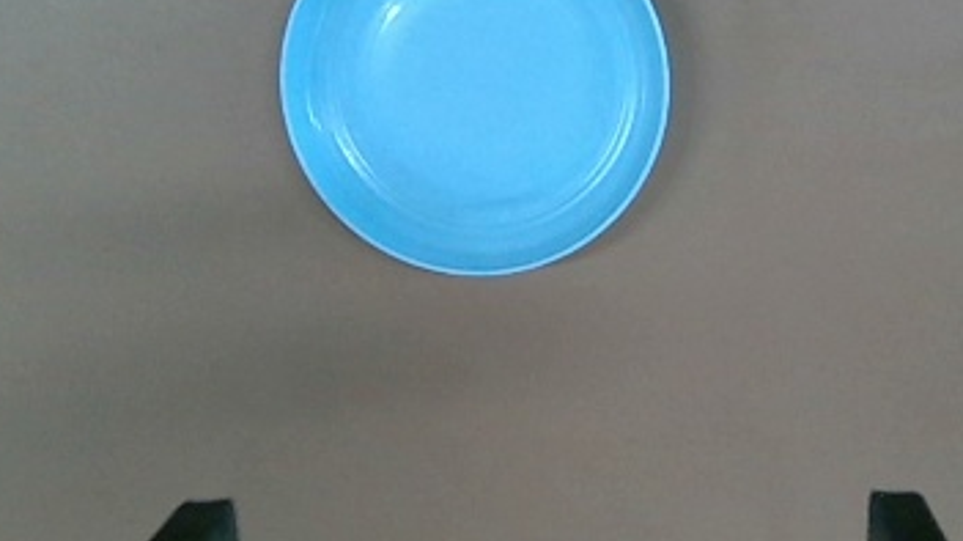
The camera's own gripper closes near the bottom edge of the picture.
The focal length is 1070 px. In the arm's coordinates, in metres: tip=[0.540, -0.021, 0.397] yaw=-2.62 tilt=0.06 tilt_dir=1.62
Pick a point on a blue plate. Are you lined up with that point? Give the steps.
Blue plate: at (473, 48)
Spot straight below the gripper: (627, 126)
Offset right in the image ≈ -0.080 m
Offset up in the image ≈ 0.041 m
Image right, in the arm's axes = (cos(yaw), sin(yaw)) = (cos(-2.62), sin(-2.62)) = (-0.867, -0.498)
Image up, in the arm's axes = (-sin(yaw), cos(yaw)) = (0.498, -0.867)
Move = offset right × image right + offset up × image up = -0.080 × (-0.867, -0.498) + 0.041 × (0.498, -0.867) = (0.090, 0.004) m
Target = tip + move = (0.540, -0.021) + (0.090, 0.004) = (0.630, -0.017) m
Distance to move = √(0.090² + 0.004²) = 0.090 m
Lined up (within 0.02 m)? 0.090 ≥ 0.02, so no
